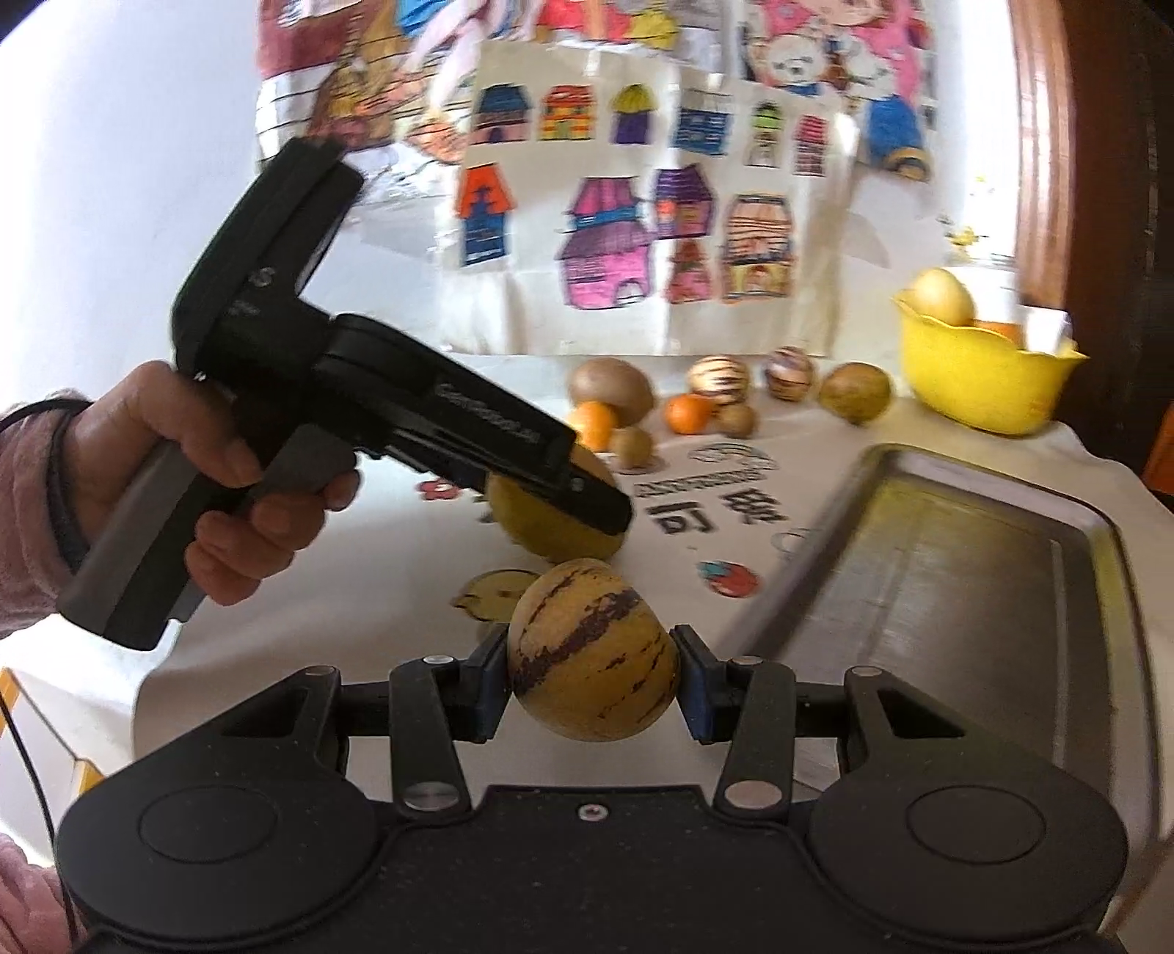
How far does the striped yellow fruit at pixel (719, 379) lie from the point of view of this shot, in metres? approximately 0.406 metres
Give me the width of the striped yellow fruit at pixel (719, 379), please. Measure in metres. approximately 0.049 metres
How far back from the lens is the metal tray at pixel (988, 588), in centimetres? approximately 23.7 centimetres
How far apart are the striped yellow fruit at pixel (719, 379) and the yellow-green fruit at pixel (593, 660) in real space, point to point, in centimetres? approximately 33.9 centimetres
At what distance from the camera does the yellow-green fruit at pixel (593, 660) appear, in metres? approximately 0.108 metres
